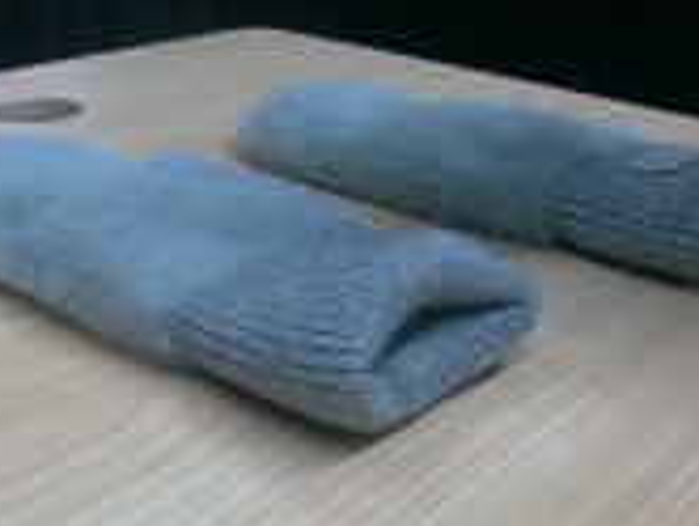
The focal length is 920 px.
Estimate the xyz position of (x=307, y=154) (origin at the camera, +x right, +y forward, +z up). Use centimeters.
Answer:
(-1.9, 38.2, 4.4)

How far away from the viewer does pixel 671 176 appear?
1.049 feet

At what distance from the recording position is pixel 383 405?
220 millimetres

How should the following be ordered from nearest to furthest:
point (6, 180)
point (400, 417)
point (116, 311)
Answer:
1. point (400, 417)
2. point (116, 311)
3. point (6, 180)

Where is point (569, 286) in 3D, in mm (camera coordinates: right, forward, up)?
(72, 315, -8)

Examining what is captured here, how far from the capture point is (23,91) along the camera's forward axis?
511 mm

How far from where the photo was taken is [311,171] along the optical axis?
38.3cm

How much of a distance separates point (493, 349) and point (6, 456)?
12.8 cm

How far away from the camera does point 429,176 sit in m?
0.35

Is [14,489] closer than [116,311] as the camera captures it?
Yes

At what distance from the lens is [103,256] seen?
0.26 m

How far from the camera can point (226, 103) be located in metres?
0.50

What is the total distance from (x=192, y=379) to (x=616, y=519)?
11.1 centimetres

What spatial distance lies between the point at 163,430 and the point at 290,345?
3.9cm

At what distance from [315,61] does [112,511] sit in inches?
17.68

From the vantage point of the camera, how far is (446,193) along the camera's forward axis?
0.35m

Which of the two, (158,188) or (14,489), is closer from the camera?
(14,489)

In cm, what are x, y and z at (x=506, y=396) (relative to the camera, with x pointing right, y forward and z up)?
(4.1, 25.0, -3.6)

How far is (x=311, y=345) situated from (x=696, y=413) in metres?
0.11

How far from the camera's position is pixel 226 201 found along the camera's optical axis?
0.30 meters

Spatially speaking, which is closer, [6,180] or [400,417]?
[400,417]

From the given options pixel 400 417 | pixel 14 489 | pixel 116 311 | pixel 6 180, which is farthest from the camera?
pixel 6 180
